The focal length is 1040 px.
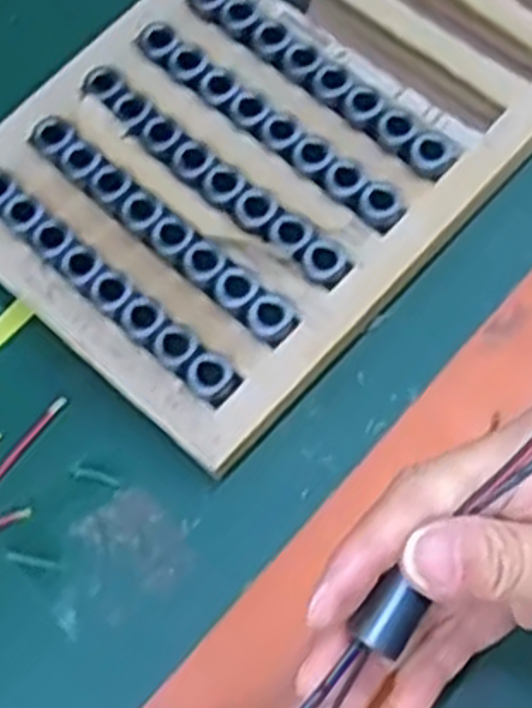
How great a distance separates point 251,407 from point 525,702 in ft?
0.465

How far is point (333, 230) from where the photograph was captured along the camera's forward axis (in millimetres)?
403

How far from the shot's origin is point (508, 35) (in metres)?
0.433

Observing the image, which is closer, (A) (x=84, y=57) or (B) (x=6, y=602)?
(B) (x=6, y=602)

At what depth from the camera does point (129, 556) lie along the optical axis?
39.6 centimetres

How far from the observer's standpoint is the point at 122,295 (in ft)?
1.304

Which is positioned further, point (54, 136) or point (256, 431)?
point (54, 136)

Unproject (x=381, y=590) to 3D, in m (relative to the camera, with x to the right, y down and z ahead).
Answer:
(0.032, 0.066, 0.291)

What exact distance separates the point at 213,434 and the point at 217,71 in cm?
15.4

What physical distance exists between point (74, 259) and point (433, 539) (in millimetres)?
194

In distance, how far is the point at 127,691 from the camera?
37.8 cm

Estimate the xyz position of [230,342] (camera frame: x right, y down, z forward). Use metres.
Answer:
(-0.013, -0.005, 0.397)

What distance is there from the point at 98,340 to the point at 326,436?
0.314ft

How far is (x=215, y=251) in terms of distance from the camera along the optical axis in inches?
15.80

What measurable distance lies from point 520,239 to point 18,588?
24.0cm

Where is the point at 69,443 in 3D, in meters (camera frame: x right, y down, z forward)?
(-0.077, 0.035, 0.413)

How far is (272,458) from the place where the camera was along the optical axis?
40.0cm

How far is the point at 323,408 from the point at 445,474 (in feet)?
0.387

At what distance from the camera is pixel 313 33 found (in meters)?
0.442

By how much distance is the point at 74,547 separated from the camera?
39.9cm

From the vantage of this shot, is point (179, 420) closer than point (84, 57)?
Yes
